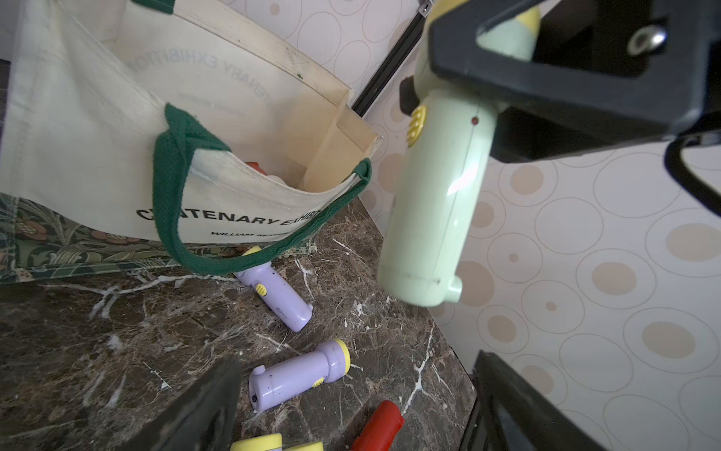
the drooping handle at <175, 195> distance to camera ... 0.153 meters
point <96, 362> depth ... 0.218 meters
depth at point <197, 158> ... 0.149 meters
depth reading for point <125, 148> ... 0.153 meters
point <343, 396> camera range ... 0.344 meters
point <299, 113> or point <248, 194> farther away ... point <299, 113>
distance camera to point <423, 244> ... 0.106 meters
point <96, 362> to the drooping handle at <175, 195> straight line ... 0.185 meters
